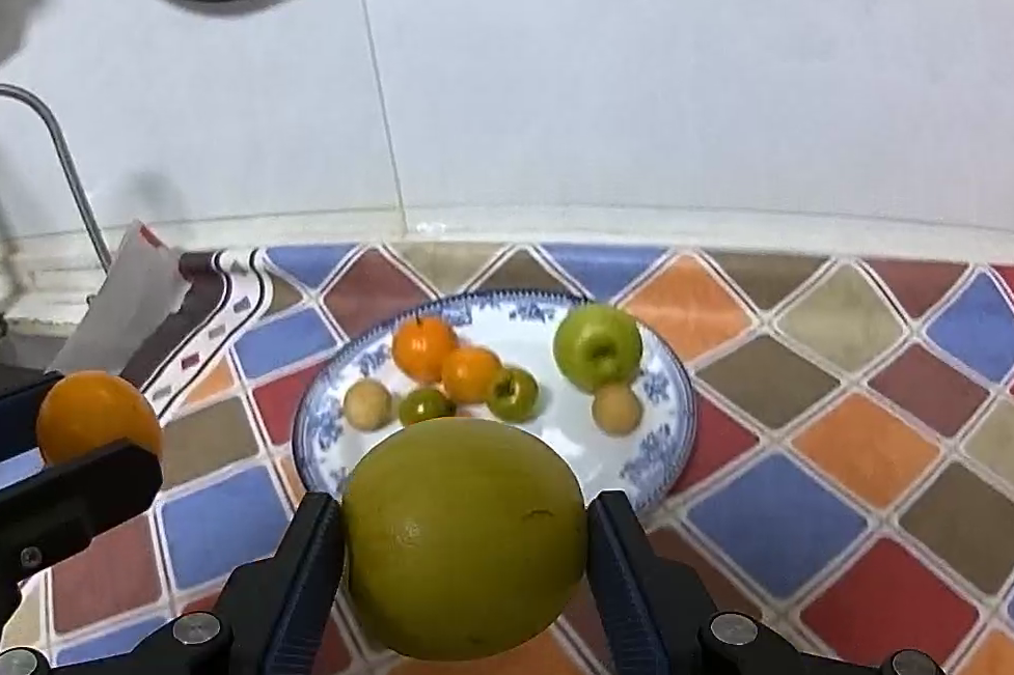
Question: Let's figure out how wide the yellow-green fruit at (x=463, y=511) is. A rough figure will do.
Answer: About 0.04 meters

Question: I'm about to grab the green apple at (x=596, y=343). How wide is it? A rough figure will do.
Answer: About 0.05 meters

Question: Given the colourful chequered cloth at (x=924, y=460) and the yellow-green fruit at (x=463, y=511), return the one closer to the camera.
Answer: The yellow-green fruit

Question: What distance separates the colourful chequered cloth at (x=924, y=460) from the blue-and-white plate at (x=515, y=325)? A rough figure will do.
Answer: About 0.27 meters

